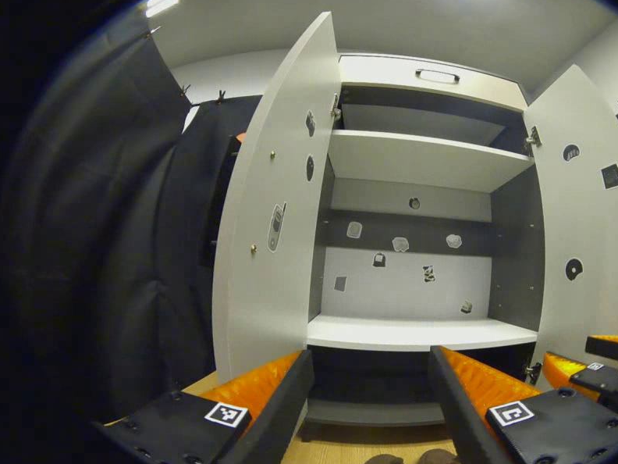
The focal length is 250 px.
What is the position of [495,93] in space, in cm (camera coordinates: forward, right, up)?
(46.1, 49.8, 47.1)

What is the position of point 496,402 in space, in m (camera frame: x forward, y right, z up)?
(0.059, 0.072, -0.084)

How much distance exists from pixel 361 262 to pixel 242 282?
1.876 feet

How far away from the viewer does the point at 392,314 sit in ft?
2.200

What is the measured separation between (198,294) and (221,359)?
93.8 centimetres

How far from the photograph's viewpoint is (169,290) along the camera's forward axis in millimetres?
909

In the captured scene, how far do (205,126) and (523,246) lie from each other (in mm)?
1372

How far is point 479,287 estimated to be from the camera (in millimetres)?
611

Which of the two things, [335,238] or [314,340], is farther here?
[335,238]

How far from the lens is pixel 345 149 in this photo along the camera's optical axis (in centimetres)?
60.3

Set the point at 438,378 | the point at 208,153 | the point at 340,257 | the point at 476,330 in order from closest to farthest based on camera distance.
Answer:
the point at 438,378 < the point at 476,330 < the point at 340,257 < the point at 208,153

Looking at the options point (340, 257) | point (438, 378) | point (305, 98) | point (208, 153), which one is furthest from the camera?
point (208, 153)

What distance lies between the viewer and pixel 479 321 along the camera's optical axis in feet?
1.738

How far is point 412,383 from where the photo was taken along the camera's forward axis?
1.585 feet

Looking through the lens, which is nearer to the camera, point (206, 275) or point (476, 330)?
point (476, 330)

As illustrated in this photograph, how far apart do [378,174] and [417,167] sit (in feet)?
0.415

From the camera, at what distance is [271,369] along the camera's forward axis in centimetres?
12.6

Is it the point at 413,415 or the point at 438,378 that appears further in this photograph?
the point at 413,415

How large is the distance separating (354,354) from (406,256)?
0.359 metres

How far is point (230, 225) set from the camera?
183mm

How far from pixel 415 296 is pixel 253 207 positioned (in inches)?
24.59

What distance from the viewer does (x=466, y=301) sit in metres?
0.617

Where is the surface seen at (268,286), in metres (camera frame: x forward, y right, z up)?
(0.247, -0.043, -0.061)
